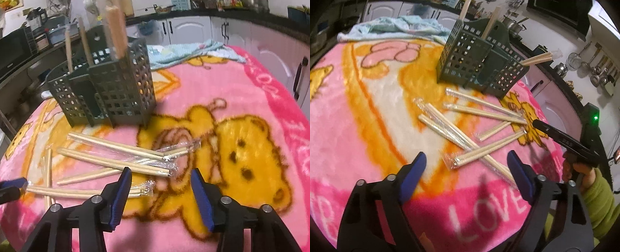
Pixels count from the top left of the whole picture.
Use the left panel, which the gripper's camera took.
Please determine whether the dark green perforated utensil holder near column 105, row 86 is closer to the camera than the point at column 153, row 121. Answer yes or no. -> Yes.
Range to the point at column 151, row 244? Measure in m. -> 0.103 m.
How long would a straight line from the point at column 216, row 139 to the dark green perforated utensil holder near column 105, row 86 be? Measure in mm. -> 162 mm.
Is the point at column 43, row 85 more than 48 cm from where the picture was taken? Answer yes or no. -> Yes.
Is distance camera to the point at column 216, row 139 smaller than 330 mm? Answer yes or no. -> Yes.
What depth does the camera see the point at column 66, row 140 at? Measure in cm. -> 24.1 cm.
